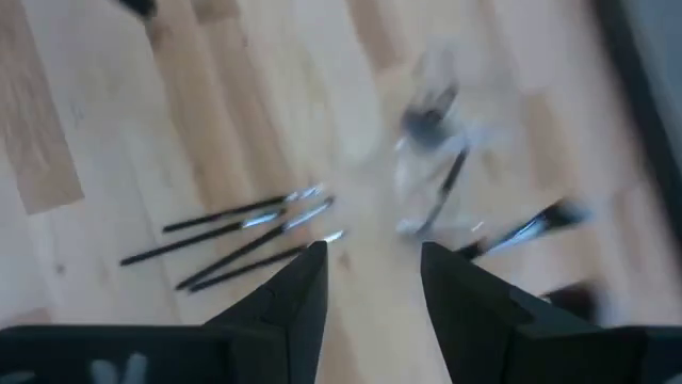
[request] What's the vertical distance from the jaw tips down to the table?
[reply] 19.2 cm
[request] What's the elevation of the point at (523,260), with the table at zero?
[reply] 0.0 cm
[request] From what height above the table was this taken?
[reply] 30.1 cm
